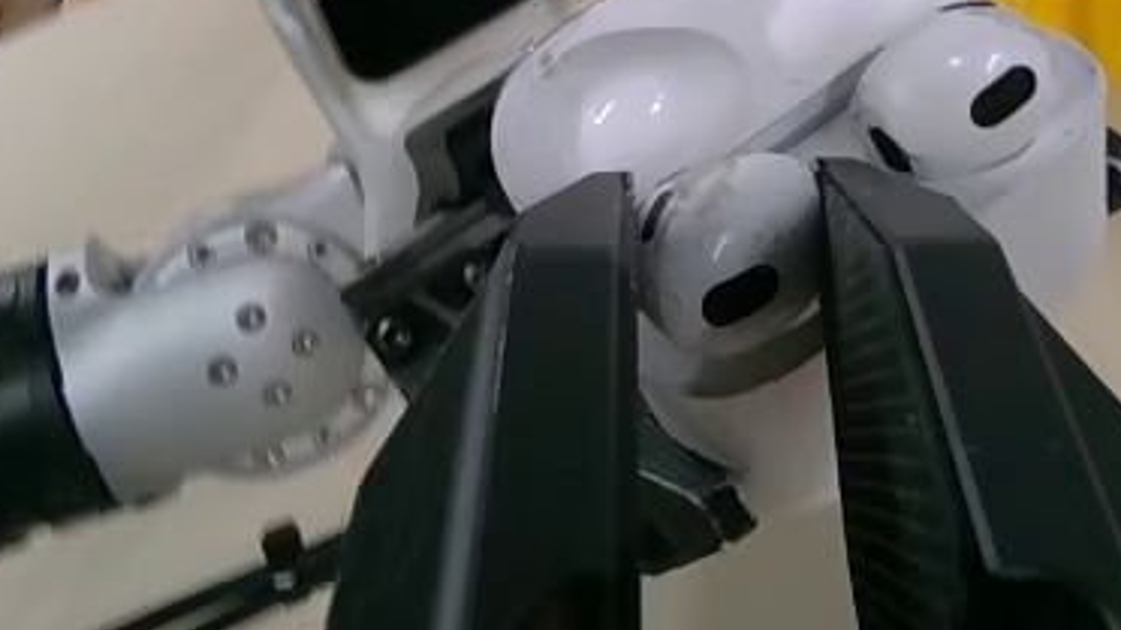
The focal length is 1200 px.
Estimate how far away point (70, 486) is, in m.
0.234
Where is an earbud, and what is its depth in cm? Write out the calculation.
Location: (727, 230)
Edges: (729, 161), (729, 354)
Span in the image = 354 - 161 = 193 px
True span ~ 1.7 cm
Depth = focal length * true span / span in the image = 1200 * 1.7 / 193 = 10.6 cm
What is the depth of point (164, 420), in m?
0.233
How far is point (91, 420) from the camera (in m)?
0.230
